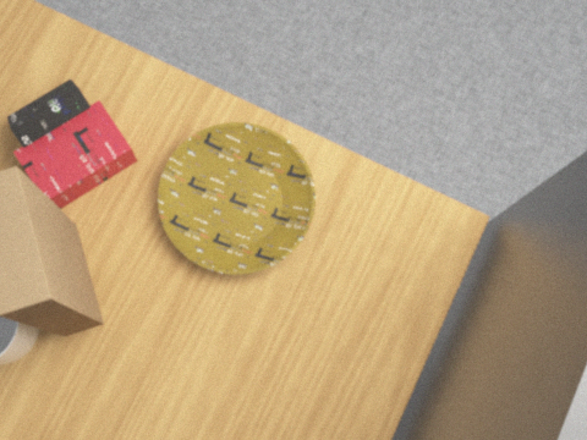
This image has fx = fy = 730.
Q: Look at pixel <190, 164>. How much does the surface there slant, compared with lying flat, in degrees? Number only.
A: 31
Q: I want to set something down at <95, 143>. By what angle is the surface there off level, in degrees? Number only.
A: 0
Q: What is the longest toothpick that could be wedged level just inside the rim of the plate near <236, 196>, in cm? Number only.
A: 19
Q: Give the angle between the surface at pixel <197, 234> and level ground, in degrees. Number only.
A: 28
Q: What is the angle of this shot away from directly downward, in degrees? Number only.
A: 14
